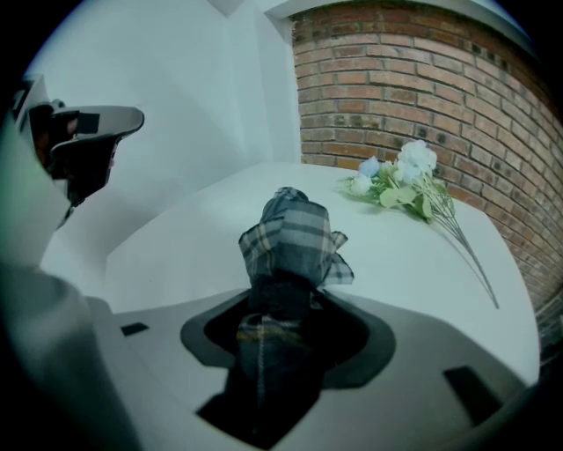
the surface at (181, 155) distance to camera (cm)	34.3
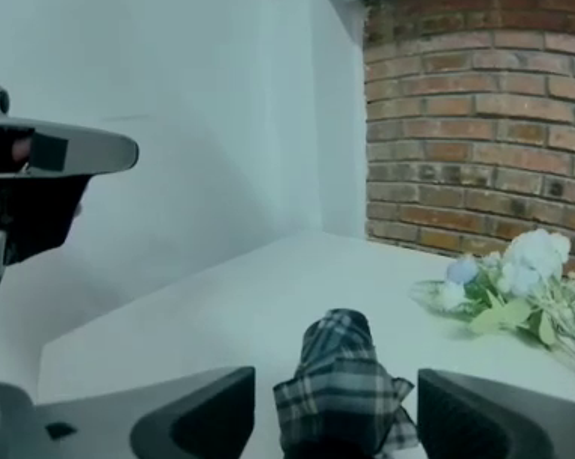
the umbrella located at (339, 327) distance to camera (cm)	16.1
